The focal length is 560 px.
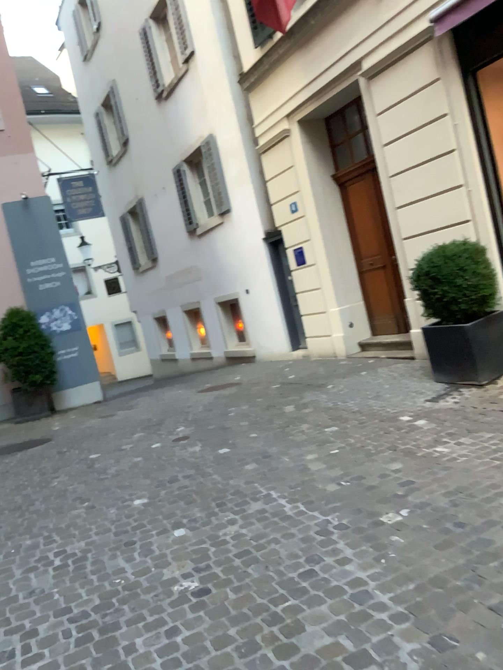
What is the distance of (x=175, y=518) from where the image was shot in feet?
11.3

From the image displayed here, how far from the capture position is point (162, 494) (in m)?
3.91

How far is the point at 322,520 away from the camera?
306cm

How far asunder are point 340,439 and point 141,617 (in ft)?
8.07

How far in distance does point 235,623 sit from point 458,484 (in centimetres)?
165

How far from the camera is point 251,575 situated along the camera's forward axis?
8.50ft

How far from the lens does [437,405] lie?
16.3 feet

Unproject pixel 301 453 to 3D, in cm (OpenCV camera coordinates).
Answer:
(40, 98, 438)

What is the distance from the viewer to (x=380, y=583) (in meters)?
2.36

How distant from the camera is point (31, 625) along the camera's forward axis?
2.49 meters

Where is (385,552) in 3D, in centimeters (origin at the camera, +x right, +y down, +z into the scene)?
(63, 105, 262)

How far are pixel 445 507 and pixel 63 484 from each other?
3106mm

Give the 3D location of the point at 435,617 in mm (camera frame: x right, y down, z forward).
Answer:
(687, 1080, 2090)

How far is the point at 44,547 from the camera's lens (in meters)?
3.35

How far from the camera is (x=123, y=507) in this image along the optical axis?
3785 millimetres
